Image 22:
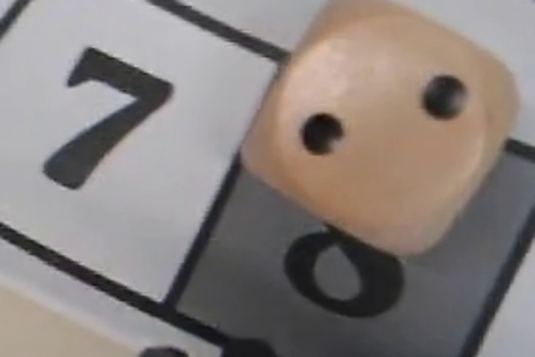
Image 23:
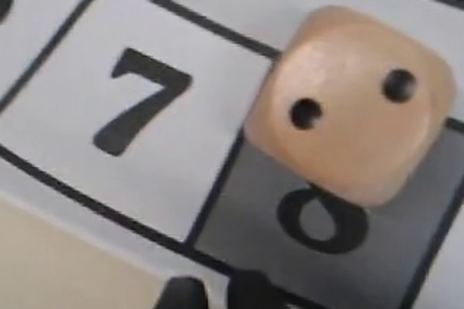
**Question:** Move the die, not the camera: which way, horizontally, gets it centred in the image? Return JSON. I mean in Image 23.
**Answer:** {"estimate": "left"}

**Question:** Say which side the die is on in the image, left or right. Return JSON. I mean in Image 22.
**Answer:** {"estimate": "right"}

